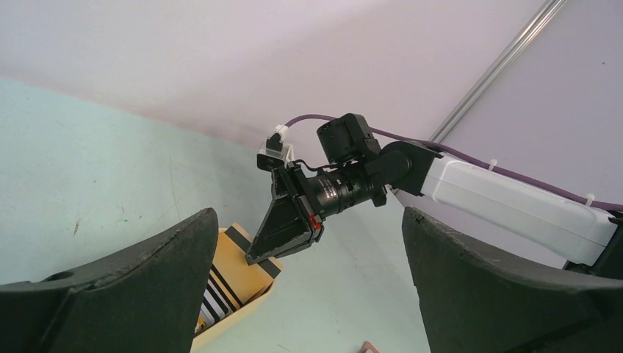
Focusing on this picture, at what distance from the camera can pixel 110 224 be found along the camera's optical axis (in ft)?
1.176

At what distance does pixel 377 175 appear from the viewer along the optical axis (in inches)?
15.06

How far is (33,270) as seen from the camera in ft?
0.925

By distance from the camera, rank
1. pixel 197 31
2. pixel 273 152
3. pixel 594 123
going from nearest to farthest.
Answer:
1. pixel 273 152
2. pixel 197 31
3. pixel 594 123

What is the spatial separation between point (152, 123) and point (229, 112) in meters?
0.137

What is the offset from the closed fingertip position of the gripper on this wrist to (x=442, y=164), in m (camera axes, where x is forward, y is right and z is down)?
(0.199, 0.145, -0.032)

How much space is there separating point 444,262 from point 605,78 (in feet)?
2.840

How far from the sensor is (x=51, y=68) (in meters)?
0.450

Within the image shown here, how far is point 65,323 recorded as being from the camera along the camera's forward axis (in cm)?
5.8

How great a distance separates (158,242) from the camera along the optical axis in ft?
0.329

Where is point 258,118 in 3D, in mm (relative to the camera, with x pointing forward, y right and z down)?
(646, -112, -122)

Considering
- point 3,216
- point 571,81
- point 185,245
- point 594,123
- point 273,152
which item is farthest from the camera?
point 571,81

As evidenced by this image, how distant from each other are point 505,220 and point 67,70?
2.002 ft

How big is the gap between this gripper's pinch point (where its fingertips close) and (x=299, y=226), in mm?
224

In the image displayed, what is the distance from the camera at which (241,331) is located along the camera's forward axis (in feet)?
1.138

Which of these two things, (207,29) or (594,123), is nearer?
(207,29)

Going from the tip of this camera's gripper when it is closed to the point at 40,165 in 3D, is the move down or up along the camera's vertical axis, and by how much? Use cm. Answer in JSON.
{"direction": "up", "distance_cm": 3.2}

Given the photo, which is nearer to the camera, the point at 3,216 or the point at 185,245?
the point at 185,245

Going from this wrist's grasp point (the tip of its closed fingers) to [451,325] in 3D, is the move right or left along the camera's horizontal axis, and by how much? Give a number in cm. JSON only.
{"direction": "right", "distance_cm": 4.5}

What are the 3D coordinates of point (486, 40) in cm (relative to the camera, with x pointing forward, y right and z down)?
(77.7, 43.1, -34.0)

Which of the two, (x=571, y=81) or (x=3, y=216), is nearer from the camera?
(x=3, y=216)

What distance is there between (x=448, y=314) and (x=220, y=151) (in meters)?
0.566

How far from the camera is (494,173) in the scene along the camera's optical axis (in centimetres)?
33.5

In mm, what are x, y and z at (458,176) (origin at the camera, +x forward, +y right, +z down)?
(342, 158, -1)

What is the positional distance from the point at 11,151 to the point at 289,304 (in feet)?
1.231

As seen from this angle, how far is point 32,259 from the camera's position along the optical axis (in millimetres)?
288

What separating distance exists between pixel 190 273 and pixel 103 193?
1.134 feet
